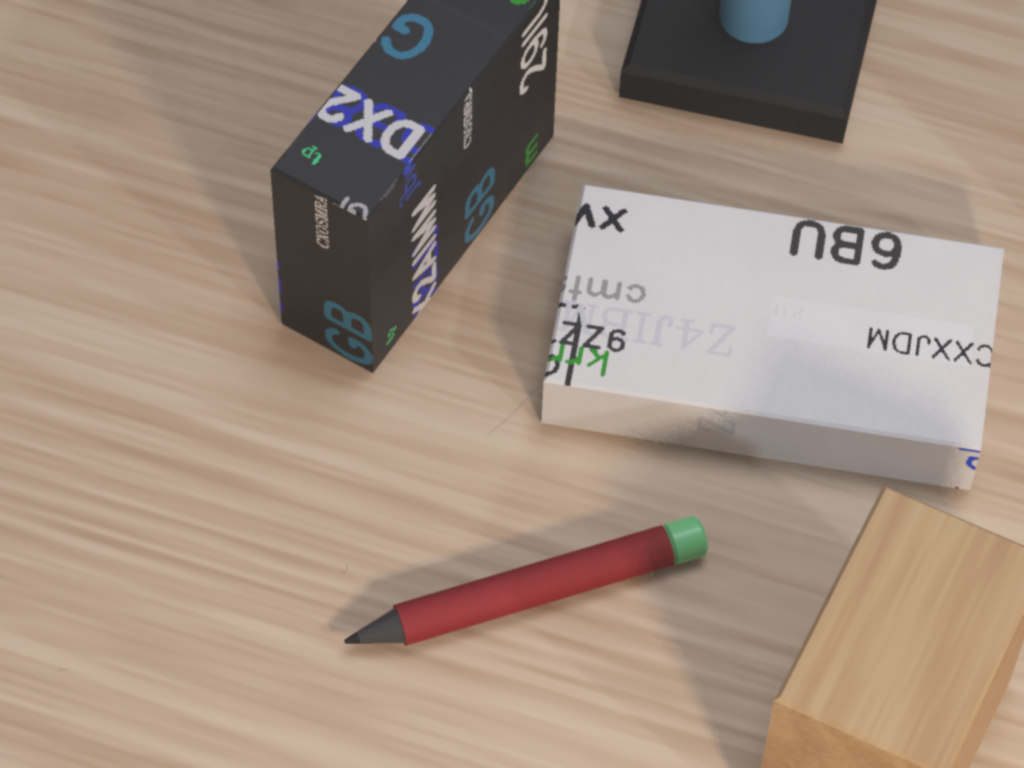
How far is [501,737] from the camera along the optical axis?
799mm

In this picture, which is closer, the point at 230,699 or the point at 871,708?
the point at 871,708

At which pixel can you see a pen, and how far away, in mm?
(537,584), 810 mm

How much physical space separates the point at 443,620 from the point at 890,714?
12.3 centimetres

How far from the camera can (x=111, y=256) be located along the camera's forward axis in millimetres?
869

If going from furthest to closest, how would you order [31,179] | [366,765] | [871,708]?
[31,179], [366,765], [871,708]

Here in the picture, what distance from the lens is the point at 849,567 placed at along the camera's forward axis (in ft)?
2.471

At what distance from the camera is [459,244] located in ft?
2.832

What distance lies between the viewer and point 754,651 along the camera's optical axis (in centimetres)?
81.3

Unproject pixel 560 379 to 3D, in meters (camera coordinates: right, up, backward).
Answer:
(0.012, 0.001, -0.827)

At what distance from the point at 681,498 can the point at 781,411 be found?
3.4 cm

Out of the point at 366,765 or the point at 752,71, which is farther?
the point at 752,71

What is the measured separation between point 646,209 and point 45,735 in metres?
0.200

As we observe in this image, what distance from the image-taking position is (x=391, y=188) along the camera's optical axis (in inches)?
31.41

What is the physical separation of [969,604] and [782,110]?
0.601ft

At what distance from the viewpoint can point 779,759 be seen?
75.8 cm

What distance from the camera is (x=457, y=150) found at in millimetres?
826

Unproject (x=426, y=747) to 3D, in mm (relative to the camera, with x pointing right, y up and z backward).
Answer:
(-20, -86, -798)
